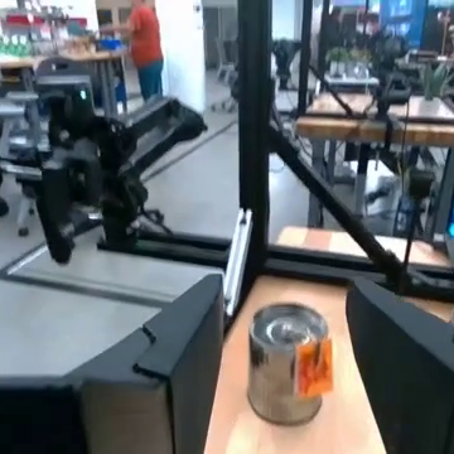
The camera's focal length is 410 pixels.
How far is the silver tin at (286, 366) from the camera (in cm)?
38.3
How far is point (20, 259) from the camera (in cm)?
234.0
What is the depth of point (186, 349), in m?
0.07
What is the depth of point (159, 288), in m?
2.06
